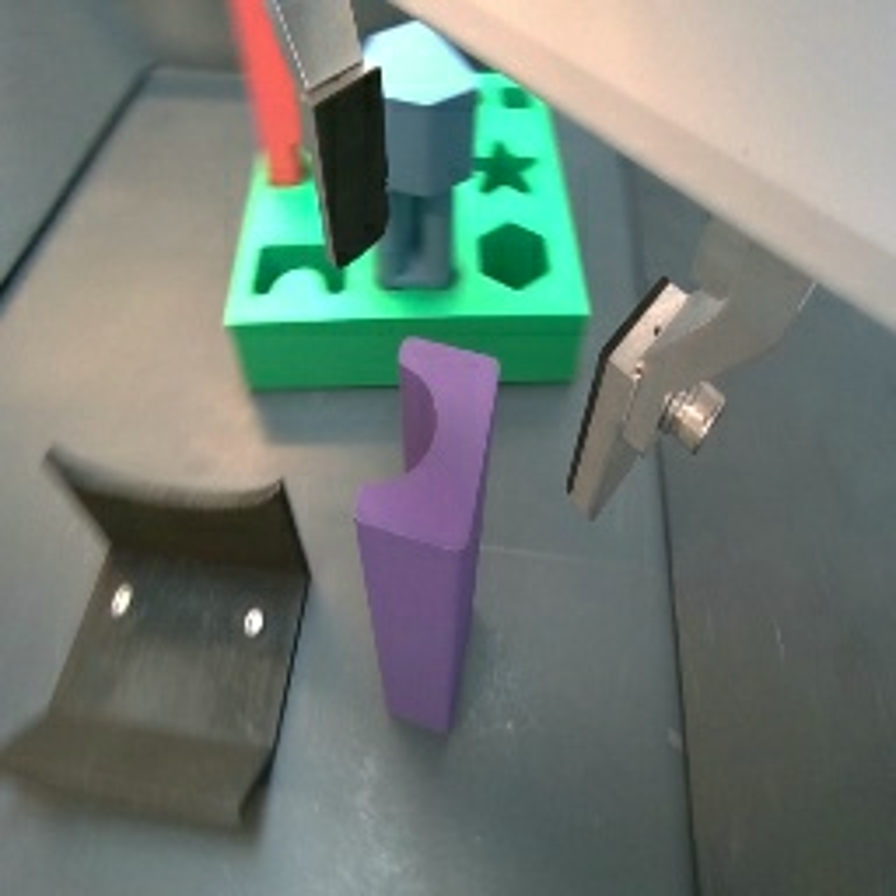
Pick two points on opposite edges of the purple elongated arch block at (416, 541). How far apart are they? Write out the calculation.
True size ≈ 15.1 cm
Edges: (397, 714), (438, 346)
Size in the image = √((438 − 397)² + (714 − 346)²) = 370 px
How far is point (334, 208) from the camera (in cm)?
15.0
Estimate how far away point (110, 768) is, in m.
0.242
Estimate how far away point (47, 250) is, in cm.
44.5
